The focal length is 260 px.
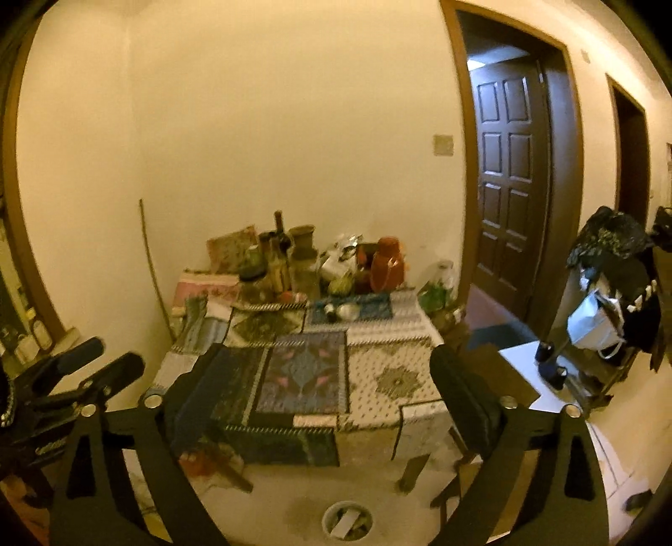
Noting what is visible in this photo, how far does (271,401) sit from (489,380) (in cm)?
75.0

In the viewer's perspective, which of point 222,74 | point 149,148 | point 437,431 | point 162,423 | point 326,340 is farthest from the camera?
point 149,148

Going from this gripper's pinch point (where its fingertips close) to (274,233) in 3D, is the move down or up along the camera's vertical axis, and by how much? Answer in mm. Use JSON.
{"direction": "up", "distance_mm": 188}

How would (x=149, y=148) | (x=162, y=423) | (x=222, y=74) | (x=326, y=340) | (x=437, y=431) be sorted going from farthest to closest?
(x=149, y=148) > (x=222, y=74) > (x=326, y=340) > (x=437, y=431) > (x=162, y=423)

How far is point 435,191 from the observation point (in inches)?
38.27

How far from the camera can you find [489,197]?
171.4cm

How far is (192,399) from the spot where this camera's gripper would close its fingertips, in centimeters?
7.4

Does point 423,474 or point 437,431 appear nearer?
point 437,431

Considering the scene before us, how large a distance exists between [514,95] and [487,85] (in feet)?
0.956

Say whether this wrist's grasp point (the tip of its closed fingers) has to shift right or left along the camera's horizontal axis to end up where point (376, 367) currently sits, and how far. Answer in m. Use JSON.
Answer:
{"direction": "right", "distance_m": 0.110}

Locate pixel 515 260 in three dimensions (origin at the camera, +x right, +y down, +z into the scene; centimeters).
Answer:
(142.0, -13.1, 158.2)

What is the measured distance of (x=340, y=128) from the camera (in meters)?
0.874

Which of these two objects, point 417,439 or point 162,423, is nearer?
point 162,423

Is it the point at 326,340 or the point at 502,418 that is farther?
the point at 326,340

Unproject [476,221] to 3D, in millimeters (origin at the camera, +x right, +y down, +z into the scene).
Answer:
(667, -256, 1009)

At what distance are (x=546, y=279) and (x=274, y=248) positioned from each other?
1731 millimetres

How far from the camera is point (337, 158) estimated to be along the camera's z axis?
929 mm

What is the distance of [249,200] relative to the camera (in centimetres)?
101.2

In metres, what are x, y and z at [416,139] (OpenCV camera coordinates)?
(0.349, -0.549, 0.878)

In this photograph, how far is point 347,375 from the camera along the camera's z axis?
1.809 ft

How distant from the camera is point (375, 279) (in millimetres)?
788

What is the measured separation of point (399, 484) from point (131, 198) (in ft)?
5.746

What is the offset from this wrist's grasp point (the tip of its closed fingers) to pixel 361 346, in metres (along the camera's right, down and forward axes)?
(0.083, 0.137, 0.505)

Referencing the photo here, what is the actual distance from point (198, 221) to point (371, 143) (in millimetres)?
815

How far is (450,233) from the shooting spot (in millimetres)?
1049

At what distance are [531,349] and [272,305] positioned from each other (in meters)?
1.656

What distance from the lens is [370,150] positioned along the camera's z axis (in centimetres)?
91.1
